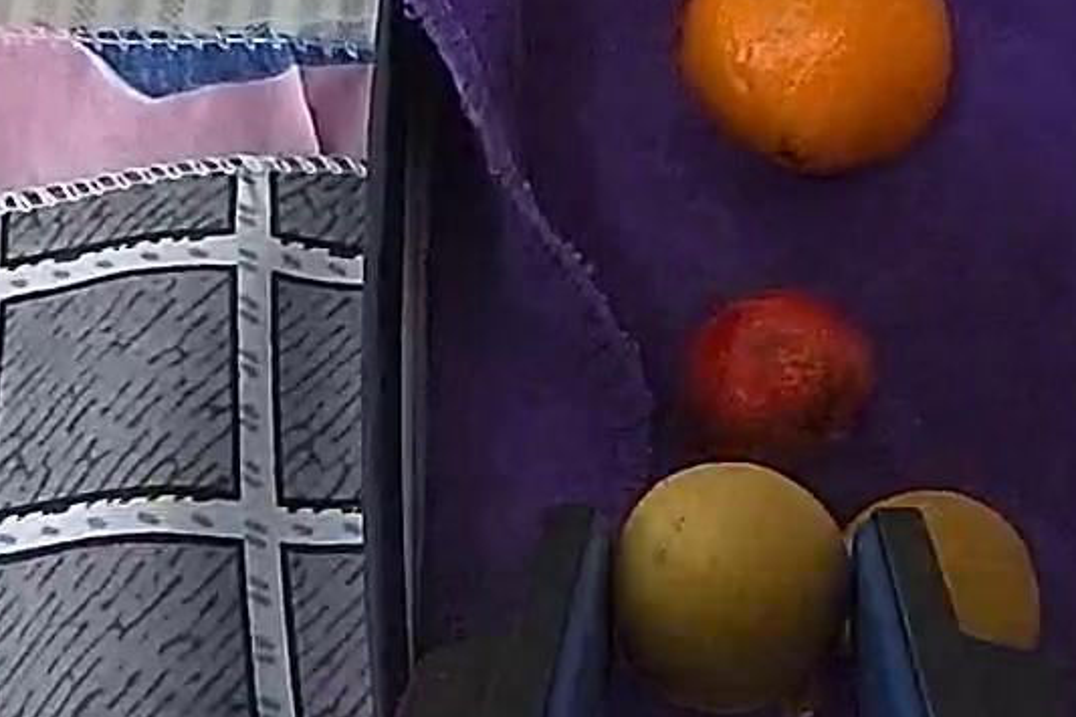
With a dark bar growing down from the image's top, would the red fruit at pixel (776, 372) stay uncovered longer than the round yellow-green fruit at pixel (731, 572)? Answer: No
If this image loads line by line from the top down, which of the round yellow-green fruit at pixel (731, 572) or the red fruit at pixel (776, 372) appears on screen first? Answer: The red fruit
